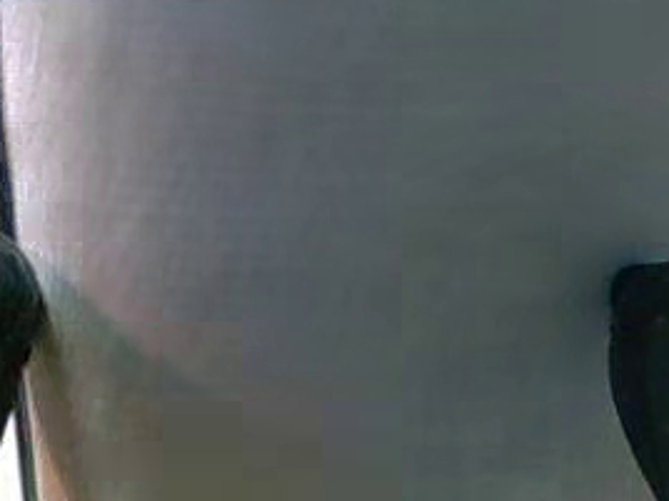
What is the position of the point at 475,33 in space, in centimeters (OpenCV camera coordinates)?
(1.2, -1.9, 8.9)

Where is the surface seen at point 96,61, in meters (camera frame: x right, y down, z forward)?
(-0.021, -0.017, 0.088)

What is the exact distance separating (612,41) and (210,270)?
0.138 ft

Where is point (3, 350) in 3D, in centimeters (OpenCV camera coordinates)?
(-3.1, 0.9, 9.2)

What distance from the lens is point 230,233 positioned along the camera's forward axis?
93mm

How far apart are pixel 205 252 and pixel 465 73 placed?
2.9cm

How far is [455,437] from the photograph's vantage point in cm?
10.3

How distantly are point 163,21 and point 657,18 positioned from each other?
0.044m

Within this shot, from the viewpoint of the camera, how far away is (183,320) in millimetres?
96

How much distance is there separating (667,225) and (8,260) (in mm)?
63

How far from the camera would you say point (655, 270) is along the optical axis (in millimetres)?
96

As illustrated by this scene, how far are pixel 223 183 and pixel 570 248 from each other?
0.110ft

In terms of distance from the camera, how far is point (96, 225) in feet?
0.309

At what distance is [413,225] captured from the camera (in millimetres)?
95

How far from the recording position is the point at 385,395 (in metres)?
0.101

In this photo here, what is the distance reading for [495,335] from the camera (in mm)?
100

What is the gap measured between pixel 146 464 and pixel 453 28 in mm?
52

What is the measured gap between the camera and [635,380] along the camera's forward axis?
100 mm
